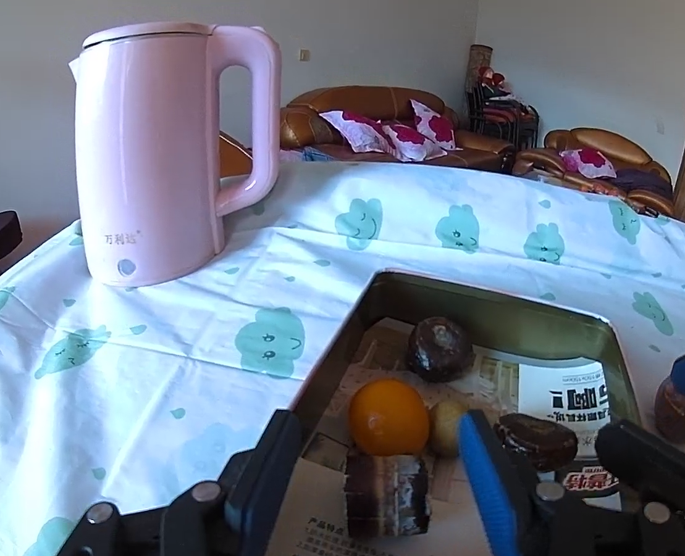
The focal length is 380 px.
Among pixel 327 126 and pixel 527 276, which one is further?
pixel 327 126

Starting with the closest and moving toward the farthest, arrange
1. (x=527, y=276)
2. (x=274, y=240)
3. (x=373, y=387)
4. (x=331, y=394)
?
1. (x=373, y=387)
2. (x=331, y=394)
3. (x=527, y=276)
4. (x=274, y=240)

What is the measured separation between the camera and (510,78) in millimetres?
3602

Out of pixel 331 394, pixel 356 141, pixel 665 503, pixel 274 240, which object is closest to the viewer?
pixel 665 503

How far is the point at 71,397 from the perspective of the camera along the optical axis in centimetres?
18.1

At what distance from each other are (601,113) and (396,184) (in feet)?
13.47

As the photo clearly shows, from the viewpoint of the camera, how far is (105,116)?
0.23 m

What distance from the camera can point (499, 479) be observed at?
0.240 feet

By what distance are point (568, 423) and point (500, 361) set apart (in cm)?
6.0

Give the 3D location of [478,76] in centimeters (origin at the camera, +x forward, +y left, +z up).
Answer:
(347.0, -138.5, 221.6)

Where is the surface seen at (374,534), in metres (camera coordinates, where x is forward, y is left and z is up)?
(0.108, -0.009, -0.088)

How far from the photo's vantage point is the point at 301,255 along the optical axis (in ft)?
1.06

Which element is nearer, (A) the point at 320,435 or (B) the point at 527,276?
(A) the point at 320,435

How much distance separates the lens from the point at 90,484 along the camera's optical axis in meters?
0.13

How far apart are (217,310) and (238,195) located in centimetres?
11.6

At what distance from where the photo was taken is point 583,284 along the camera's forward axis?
0.31 m

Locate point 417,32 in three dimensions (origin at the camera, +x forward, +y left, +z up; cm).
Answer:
(302.8, -64.1, 239.1)

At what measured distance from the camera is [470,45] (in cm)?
369.7

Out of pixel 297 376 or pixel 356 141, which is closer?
pixel 297 376

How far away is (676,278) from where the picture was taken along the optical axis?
1.027ft

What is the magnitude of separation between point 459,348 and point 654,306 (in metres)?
0.26

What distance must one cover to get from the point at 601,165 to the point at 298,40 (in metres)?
2.65

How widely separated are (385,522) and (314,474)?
0.05 meters
